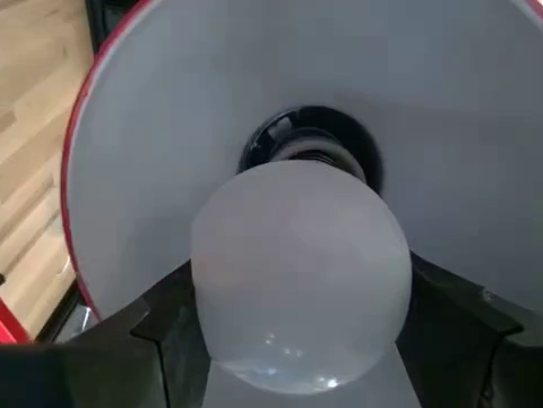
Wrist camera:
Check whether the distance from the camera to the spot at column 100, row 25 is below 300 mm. no
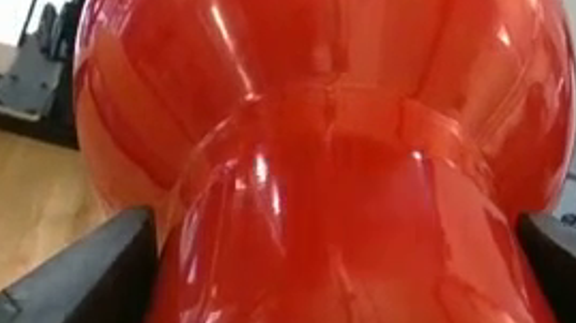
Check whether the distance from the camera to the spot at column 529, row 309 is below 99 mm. yes
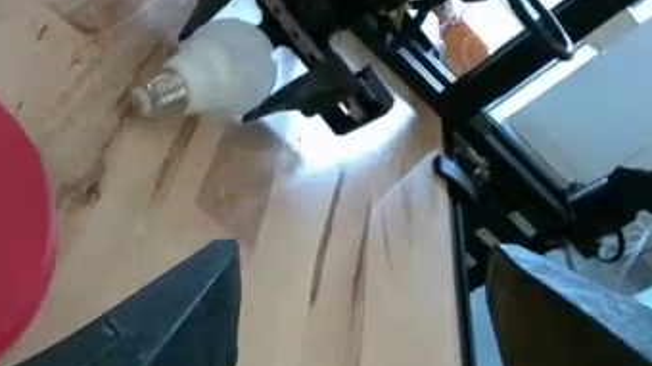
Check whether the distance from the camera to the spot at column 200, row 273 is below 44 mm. no
